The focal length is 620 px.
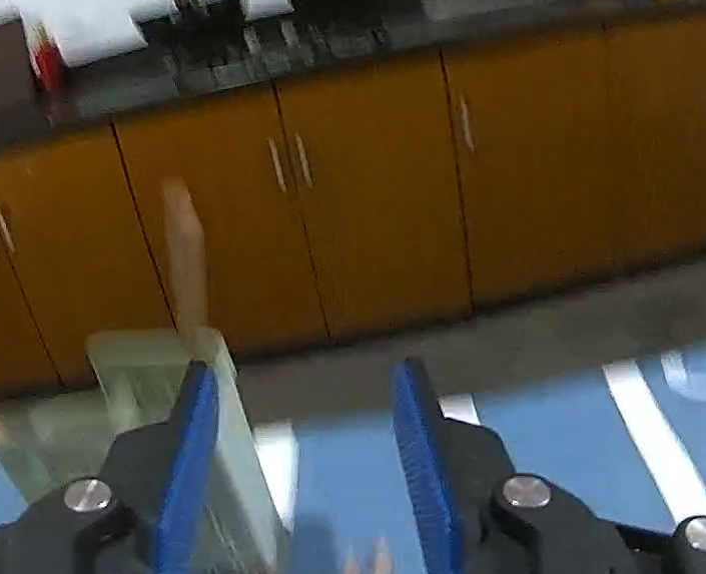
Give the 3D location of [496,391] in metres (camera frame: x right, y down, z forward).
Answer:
(0.330, 0.242, 1.382)

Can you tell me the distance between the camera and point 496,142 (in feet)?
4.569

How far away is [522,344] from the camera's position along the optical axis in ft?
4.968

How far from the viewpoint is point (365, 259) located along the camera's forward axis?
150.0cm

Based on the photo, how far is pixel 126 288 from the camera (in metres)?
1.466

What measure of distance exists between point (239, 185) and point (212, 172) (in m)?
0.069

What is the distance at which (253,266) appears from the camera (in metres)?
1.477

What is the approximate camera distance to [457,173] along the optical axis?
1.420 meters

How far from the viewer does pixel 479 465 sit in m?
0.093

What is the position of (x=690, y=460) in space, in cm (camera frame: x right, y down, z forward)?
(22.4, 11.8, 35.3)

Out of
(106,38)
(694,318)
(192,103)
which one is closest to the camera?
(192,103)

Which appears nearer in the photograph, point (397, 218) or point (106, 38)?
point (397, 218)

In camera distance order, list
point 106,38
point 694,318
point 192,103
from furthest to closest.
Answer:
point 106,38 → point 694,318 → point 192,103

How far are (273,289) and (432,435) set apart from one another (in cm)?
142.8

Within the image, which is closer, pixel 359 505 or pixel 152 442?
pixel 152 442

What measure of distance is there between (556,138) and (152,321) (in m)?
1.105

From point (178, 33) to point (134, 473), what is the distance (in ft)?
4.916

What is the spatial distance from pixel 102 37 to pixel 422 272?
3.942ft

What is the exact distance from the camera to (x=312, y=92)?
1.296 metres

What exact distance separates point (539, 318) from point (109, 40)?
1506 mm

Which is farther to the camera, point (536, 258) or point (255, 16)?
point (255, 16)

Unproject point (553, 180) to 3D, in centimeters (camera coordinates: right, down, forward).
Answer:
(49.9, -25.4, 145.4)

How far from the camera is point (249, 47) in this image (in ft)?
4.680
